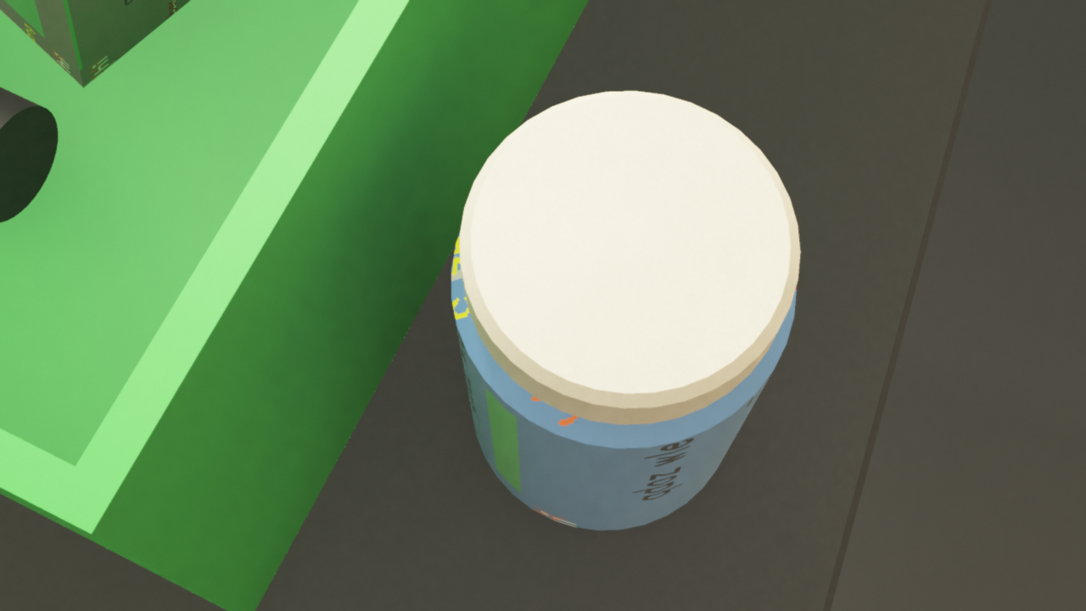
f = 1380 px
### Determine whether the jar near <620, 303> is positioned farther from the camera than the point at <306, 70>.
No.

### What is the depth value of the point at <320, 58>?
366 millimeters.

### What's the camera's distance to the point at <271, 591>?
323 millimeters.

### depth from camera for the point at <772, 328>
231 millimeters.

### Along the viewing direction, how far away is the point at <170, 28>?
369 millimeters.

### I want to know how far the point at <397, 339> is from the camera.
338 millimeters.

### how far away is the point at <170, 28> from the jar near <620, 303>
193 millimeters.

